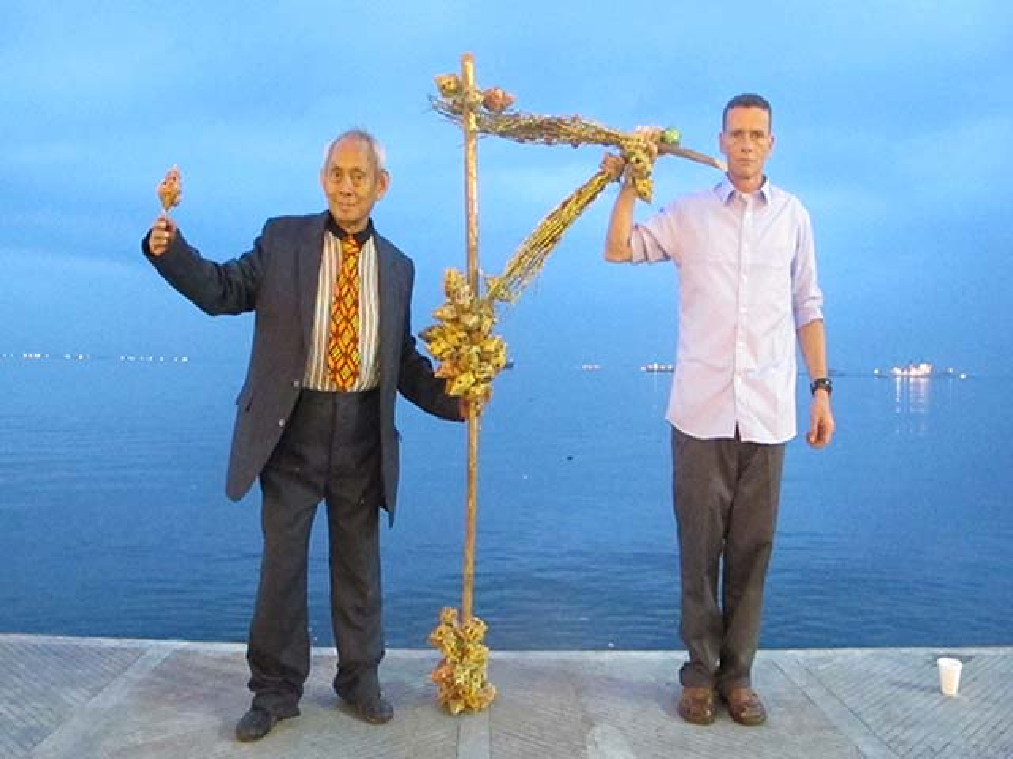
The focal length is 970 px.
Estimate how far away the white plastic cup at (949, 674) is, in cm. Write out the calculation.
Edge pixels: (949, 657), (949, 697)
True size ≈ 17.2 cm
Size in pixels = 697 - 657 = 40 px
Depth = focal length · true size / size in pixels = 970 · 17.2 / 40 = 417.1 cm
